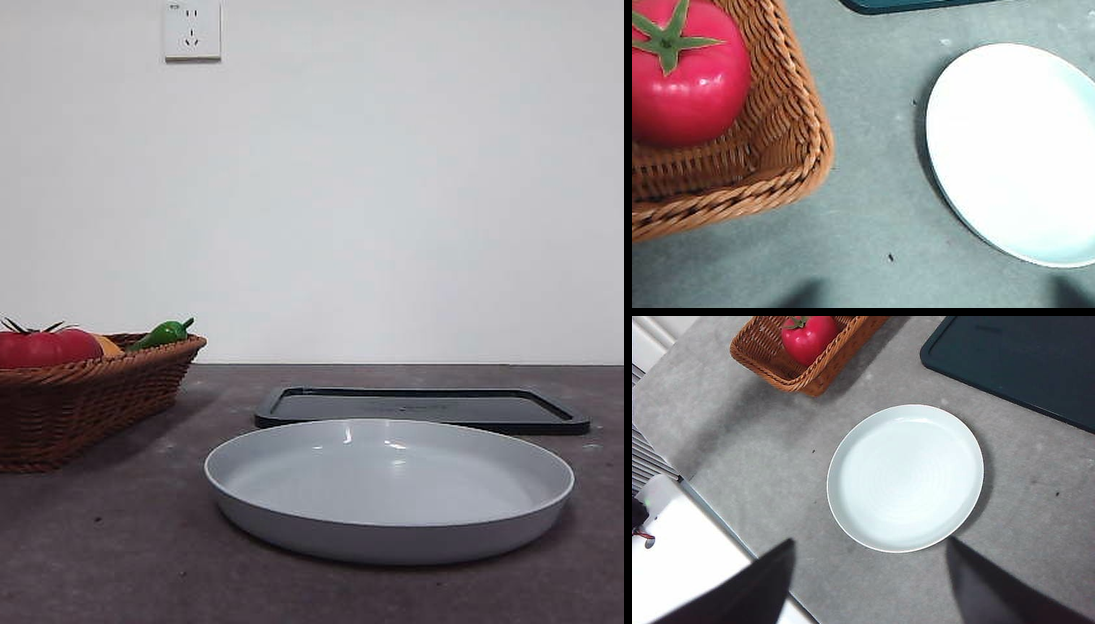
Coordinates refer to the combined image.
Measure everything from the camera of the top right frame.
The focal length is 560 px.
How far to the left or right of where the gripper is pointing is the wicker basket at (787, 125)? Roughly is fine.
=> Roughly 88 mm to the left.
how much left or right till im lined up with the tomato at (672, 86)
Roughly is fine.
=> Roughly 132 mm to the left.
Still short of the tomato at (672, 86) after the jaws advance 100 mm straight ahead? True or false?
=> True.
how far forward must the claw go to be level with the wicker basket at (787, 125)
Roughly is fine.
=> Approx. 205 mm.
